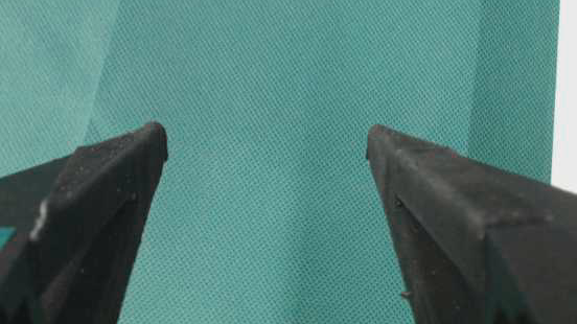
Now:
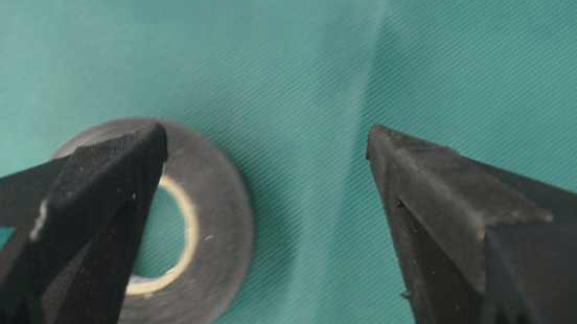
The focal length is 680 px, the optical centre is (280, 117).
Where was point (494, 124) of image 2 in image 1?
[201, 227]
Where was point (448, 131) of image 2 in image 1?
[156, 235]
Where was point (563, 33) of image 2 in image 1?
[269, 135]
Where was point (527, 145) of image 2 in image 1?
[232, 246]
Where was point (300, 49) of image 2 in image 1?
[6, 158]
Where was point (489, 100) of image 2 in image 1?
[197, 203]
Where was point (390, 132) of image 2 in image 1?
on the gripper
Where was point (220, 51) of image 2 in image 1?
out of view
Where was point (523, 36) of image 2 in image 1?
[230, 138]
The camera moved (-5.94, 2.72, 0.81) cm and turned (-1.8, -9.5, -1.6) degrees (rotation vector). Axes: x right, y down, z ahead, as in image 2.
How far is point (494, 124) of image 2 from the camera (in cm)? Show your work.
In image 1: (201, 227)
Lens distortion: small
Corrected for the turn = (201, 227) rotated by (1.8, 9.5, 1.6) degrees = (312, 204)
Shift in x = 312 − 494 = -182 px
Pixels from centre = 312 − 280 = 32 px
Depth = (focal length × move right − pixels from centre × move ahead) ÷ shift = (680 × (-5.94) − 32 × 0.81) ÷ (-182) = (-4039.2 − 25.92) ÷ (-182) = -4065.12 ÷ (-182) = 22.3 cm
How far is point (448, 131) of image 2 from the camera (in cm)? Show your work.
In image 1: (156, 235)
Lens distortion: small
Corrected for the turn = (156, 235) rotated by (1.8, 9.5, 1.6) degrees = (268, 209)
Shift in x = 268 − 448 = -180 px
Pixels from centre = 268 − 280 = -12 px
Depth = (focal length × move right − pixels from centre × move ahead) ÷ shift = (680 × (-5.94) − (-12) × 0.81) ÷ (-180) = (-4039.2 − (-9.72)) ÷ (-180) = -4029.48 ÷ (-180) = 22.4 cm
